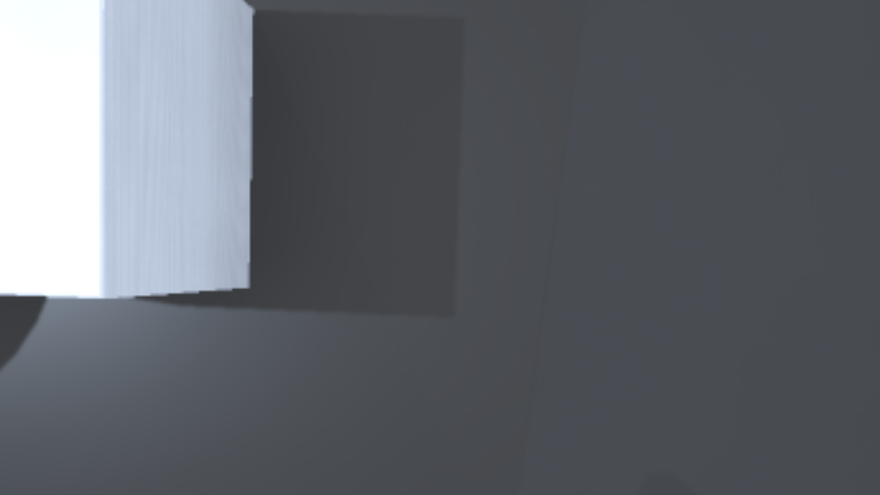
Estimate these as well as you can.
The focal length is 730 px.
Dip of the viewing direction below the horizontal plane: 83°
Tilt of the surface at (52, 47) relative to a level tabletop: 0°
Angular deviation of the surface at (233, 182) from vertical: 0°
